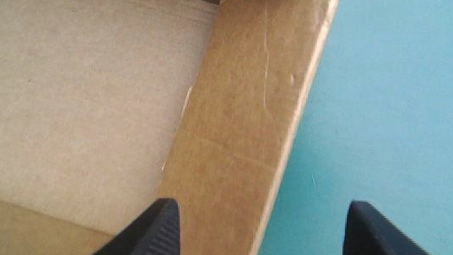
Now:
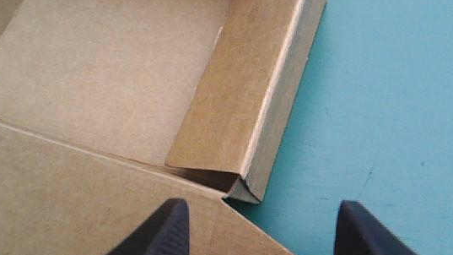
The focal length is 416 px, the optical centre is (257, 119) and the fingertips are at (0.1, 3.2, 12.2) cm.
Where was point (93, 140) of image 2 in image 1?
[45, 206]
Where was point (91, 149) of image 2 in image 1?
[44, 217]
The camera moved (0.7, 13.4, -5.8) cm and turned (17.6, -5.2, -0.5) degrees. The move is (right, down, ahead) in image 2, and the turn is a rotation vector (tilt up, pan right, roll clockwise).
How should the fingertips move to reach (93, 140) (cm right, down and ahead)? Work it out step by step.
Same point in image 1: (45, 206)
Lens distortion: small
Without the rotation = (45, 206) rotated by (-17.6, 5.2, 0.5) degrees = (68, 344)
Parallax in y = 344 − 140 = 204 px
Pixels from centre = 344 − 119 = 225 px
Depth = (focal length × move down − pixels from centre × move ahead) / parallax = (416 × 13.4 − 225 × (-5.8)) / 204 = (5574.4 − (-1305)) / 204 = 6879.4 / 204 = 33.7 cm
Right of the camera = (x − centre x) × depth / focal length = (93 − 257) × 33.7 / 416 = -13.3 cm
Down from the camera = (y − centre y) × depth / focal length = (140 − 119) × 33.7 / 416 = 1.7 cm
Offset = (right, down, depth) − fingertips = (-13.3, 1.7, 33.7) − (0.1, 3.2, 12.2) = (-13.4, -1.5, 21.5) cm
Would closing now pinch that exact spot? no
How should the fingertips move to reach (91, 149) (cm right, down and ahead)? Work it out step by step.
Same point in image 1: (44, 217)
Lens distortion: small
Without the rotation = (44, 217) rotated by (-17.6, 5.2, 0.5) degrees = (65, 357)
Parallax in y = 357 − 149 = 208 px
Pixels from centre = 357 − 119 = 238 px
Depth = (focal length × move down − pixels from centre × move ahead) / parallax = (416 × 13.4 − 238 × (-5.8)) / 208 = (5574.4 − (-1380.4)) / 208 = 6954.8 / 208 = 33.4 cm
Right of the camera = (x − centre x) × depth / focal length = (91 − 257) × 33.4 / 416 = -13.3 cm
Down from the camera = (y − centre y) × depth / focal length = (149 − 119) × 33.4 / 416 = 2.4 cm
Offset = (right, down, depth) − fingertips = (-13.3, 2.4, 33.4) − (0.1, 3.2, 12.2) = (-13.4, -0.8, 21.2) cm
Would closing now pinch that exact spot? no
